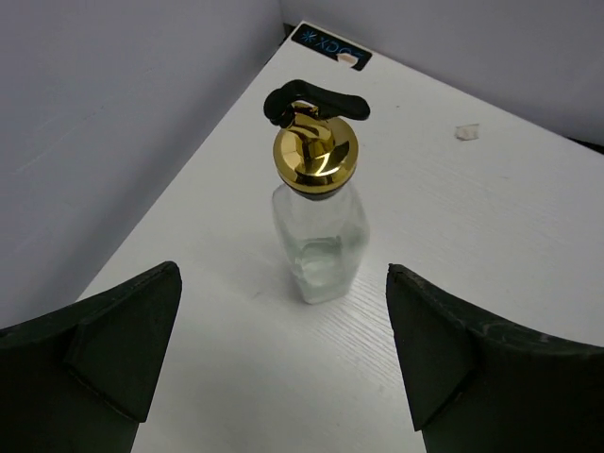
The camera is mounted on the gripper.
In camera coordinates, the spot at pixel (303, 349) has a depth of 37.4 cm.
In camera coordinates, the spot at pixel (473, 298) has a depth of 37.6 cm.
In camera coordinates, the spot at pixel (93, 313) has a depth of 9.1 cm.
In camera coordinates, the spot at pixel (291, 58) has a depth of 49.3 cm.
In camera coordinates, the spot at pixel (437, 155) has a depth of 43.0 cm.
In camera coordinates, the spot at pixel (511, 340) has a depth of 7.2 cm.
